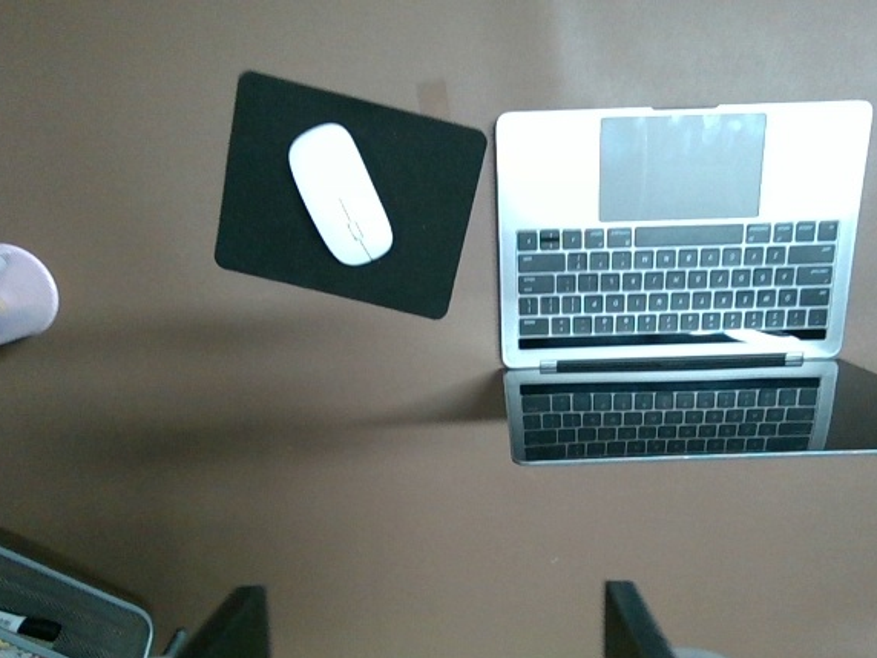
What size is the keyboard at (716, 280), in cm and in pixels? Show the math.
Physical span ≈ 27.1 cm
Opposite edges: (517, 286), (833, 278)
Span in the image = sqrt((833 - 517)^2 + (286 - 278)^2) = 316 px
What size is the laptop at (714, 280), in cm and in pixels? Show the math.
Physical span ≈ 30.0 cm
Opposite edges: (501, 287), (850, 276)
Span in the image = sqrt((850 - 501)^2 + (287 - 276)^2) = 349 px
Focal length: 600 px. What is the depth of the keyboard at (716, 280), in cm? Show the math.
Distance from the camera = focal length * physical span / span in the image = 600 * 27.1 / 316 = 51.5 cm
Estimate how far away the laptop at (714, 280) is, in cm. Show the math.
Distance from the camera = focal length * physical span / span in the image = 600 * 30.0 / 349 = 51.6 cm
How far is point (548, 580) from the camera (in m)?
0.592
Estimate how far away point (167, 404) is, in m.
0.547
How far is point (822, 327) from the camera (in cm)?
51.9
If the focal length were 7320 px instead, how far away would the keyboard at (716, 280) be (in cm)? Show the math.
Distance from the camera = focal length * physical span / span in the image = 7320 * 27.1 / 316 = 627.8 cm
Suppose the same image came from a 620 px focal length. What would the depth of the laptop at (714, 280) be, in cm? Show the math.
Distance from the camera = focal length * physical span / span in the image = 620 * 30.0 / 349 = 53.3 cm
